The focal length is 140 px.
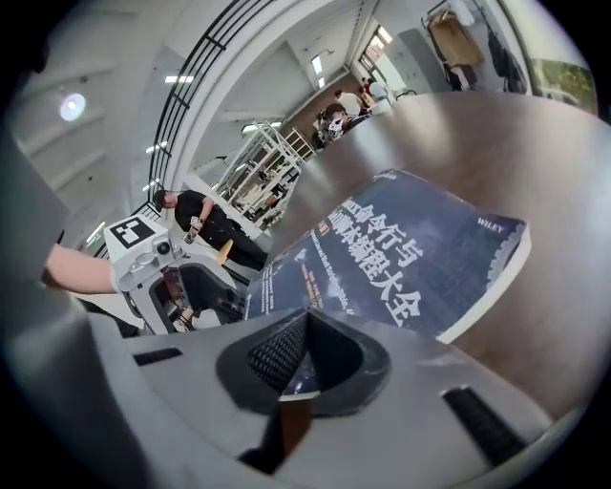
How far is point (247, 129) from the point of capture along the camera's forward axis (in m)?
3.339

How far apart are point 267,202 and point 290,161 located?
1308 mm

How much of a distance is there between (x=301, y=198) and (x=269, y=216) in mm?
3572

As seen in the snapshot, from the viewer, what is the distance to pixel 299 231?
31.6cm

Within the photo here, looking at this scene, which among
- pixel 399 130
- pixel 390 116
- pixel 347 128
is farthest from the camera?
pixel 347 128

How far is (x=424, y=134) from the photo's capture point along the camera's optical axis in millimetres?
213

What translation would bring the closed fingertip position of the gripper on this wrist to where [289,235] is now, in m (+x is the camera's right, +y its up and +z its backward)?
(-0.036, 0.065, -0.230)

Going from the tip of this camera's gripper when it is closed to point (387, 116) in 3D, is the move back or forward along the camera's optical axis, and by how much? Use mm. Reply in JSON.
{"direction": "forward", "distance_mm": 368}

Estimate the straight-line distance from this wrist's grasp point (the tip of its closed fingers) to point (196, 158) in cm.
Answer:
399.3

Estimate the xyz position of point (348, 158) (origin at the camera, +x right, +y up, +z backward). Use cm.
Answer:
(12.9, 25.9, -41.0)

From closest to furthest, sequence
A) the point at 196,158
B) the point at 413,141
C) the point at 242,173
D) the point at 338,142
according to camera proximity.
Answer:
the point at 413,141 → the point at 338,142 → the point at 196,158 → the point at 242,173

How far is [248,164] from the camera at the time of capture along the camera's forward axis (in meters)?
2.535

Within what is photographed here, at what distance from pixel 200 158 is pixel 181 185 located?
102.0cm

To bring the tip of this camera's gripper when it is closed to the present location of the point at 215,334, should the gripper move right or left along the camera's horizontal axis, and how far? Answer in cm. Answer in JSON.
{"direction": "left", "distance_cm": 3.6}

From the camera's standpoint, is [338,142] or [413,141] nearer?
[413,141]

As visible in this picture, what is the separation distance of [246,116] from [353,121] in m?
3.662

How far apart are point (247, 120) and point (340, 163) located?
5096mm

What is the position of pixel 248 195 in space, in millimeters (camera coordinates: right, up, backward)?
(-1381, 1050, -3146)

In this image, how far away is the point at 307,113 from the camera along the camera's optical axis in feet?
14.255

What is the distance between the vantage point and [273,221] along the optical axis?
12.830ft

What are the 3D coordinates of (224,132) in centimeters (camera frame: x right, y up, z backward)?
(-233.1, 303.2, -315.4)

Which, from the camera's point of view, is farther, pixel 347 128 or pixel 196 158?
pixel 196 158

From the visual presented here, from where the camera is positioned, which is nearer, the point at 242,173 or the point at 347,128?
the point at 347,128

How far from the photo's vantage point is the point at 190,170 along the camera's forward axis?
271.4 centimetres

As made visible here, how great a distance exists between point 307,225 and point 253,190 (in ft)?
10.915

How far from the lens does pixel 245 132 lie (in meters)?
3.435

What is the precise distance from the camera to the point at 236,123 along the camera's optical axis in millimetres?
3199
